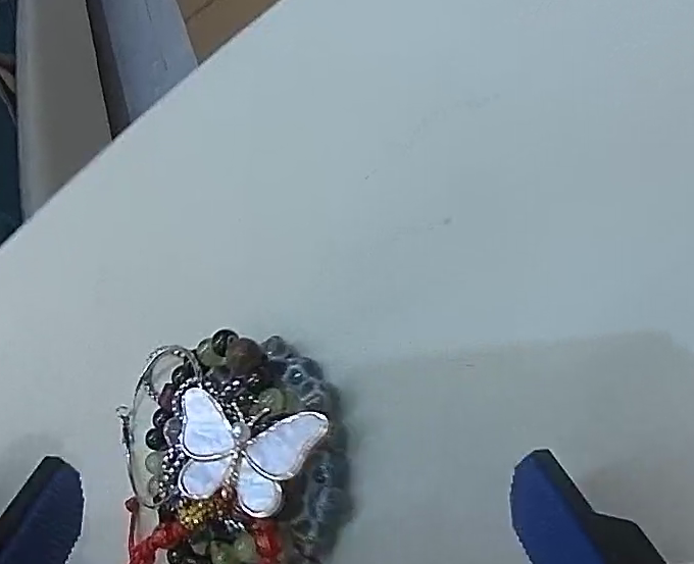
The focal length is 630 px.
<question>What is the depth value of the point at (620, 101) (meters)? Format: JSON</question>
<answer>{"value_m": 0.15}</answer>
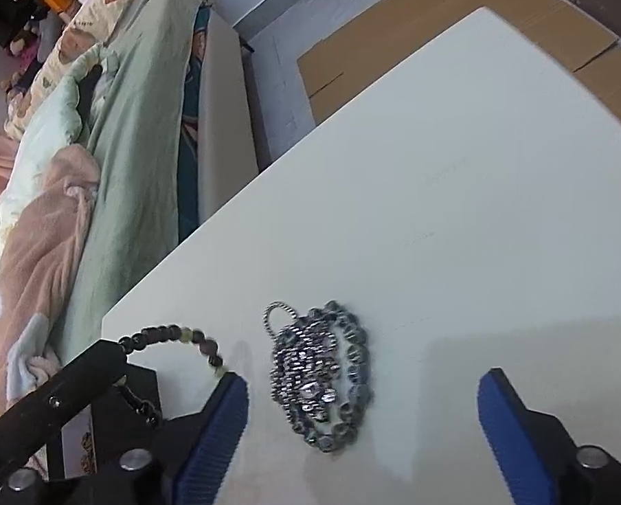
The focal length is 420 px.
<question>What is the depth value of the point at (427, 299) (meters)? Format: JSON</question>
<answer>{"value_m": 0.18}</answer>
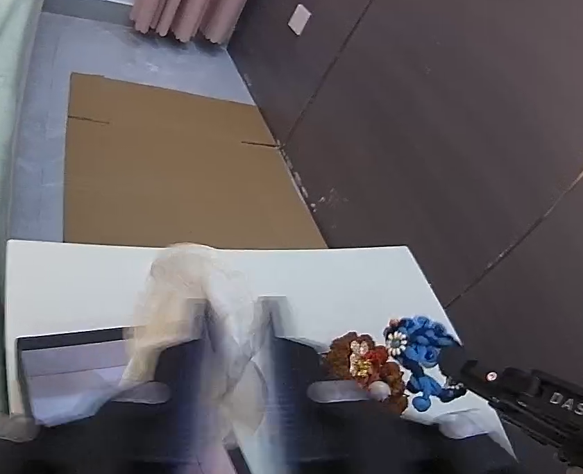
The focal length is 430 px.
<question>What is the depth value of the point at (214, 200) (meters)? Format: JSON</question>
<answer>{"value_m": 1.10}</answer>
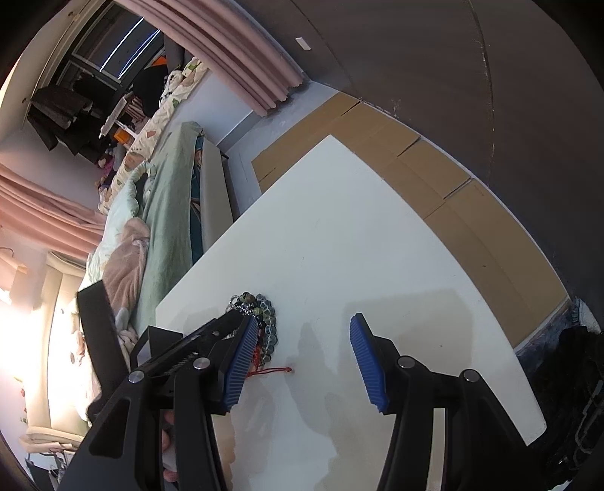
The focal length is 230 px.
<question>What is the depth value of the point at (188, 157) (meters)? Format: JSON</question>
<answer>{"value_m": 0.97}</answer>
